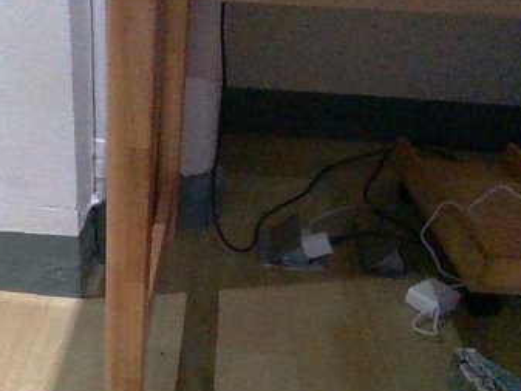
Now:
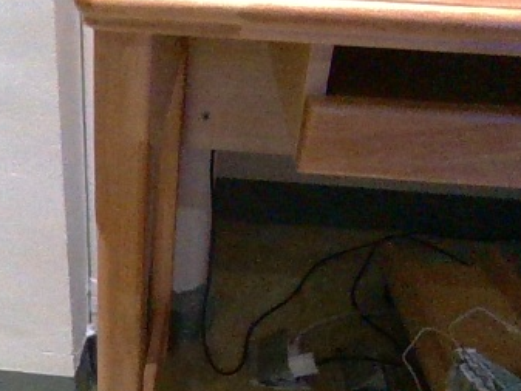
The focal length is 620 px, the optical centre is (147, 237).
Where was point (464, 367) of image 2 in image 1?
on the gripper
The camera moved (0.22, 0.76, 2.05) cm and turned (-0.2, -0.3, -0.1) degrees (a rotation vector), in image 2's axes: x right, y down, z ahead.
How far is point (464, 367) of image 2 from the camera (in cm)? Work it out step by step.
Same point in image 1: it moves with the camera, so can't triangulate
Depth ≈ 9.8 cm
